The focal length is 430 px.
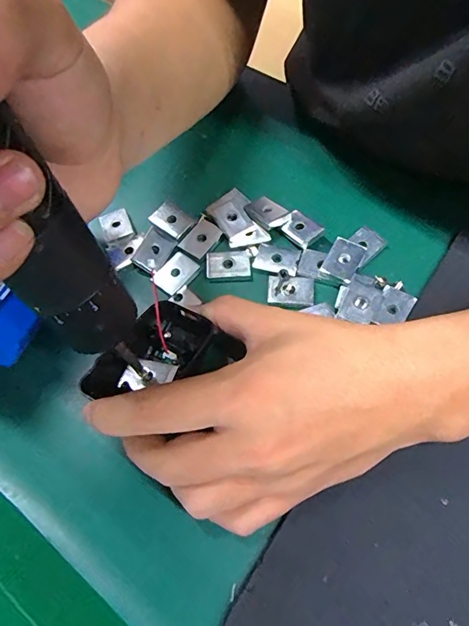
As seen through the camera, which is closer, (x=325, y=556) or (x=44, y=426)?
(x=325, y=556)

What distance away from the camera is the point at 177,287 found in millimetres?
272

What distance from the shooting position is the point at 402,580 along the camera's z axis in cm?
19.7

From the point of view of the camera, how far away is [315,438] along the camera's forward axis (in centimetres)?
17.9

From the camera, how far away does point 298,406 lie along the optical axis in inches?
6.88

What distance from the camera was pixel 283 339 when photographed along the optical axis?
0.195m

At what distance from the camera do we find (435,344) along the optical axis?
0.185 m

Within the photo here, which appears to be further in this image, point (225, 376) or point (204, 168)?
point (204, 168)

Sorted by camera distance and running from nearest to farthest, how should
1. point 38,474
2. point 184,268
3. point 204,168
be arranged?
point 38,474 < point 184,268 < point 204,168

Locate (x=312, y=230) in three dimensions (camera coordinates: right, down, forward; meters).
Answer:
(0.050, -0.053, 0.277)

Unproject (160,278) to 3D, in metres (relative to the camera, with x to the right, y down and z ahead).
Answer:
(-0.047, -0.022, 0.274)

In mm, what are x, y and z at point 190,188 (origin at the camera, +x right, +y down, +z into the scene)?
(-32, -89, 307)

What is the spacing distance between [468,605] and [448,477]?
0.053 m

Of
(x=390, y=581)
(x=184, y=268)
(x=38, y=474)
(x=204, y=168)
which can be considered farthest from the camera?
(x=204, y=168)

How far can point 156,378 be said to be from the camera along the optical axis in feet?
0.747

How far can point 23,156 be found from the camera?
110 mm

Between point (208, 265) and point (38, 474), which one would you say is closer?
point (38, 474)

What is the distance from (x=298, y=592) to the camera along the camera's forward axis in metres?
0.197

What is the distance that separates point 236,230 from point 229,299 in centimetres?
7.0

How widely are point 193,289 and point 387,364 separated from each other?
13.3 centimetres

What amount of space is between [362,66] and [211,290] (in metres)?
0.152

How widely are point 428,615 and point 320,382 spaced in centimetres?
11.8

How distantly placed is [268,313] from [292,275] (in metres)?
0.058
